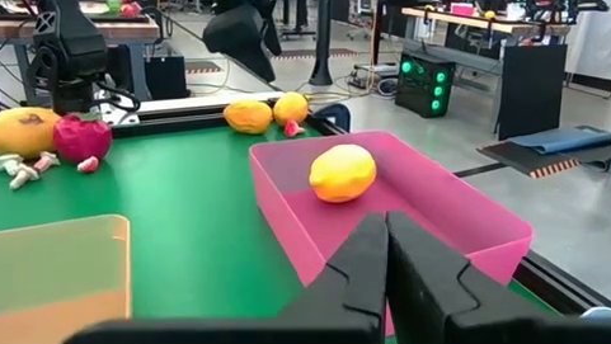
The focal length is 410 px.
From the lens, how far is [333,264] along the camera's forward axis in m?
0.075

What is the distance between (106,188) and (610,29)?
197.97 inches

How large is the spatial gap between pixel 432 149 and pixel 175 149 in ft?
8.256

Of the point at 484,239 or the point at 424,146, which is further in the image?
the point at 424,146

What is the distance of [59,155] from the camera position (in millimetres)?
575

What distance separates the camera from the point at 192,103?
768mm

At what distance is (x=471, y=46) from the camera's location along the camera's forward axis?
3560 millimetres

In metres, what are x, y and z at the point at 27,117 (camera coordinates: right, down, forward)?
(-0.357, -0.071, 0.553)

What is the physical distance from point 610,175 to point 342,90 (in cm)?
240.1

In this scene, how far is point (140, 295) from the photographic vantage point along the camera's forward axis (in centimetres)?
35.3

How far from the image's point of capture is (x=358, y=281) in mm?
68

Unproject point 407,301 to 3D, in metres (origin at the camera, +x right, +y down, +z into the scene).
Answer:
(0.020, 0.026, 0.081)

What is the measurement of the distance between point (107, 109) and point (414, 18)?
137.71 inches

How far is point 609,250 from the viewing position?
184.0 centimetres

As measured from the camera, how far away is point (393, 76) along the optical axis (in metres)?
4.121

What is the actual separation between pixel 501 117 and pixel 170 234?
3.057 metres

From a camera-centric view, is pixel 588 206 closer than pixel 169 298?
No

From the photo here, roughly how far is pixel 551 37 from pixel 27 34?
3.527 m

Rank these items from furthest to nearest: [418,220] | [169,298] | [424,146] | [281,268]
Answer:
1. [424,146]
2. [418,220]
3. [281,268]
4. [169,298]

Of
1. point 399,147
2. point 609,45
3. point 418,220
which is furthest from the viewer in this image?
point 609,45

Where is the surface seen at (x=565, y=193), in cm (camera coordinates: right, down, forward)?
(155.6, 13.0, 234.4)

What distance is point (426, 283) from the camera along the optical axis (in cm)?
6.8

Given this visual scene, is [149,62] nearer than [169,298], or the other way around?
[169,298]
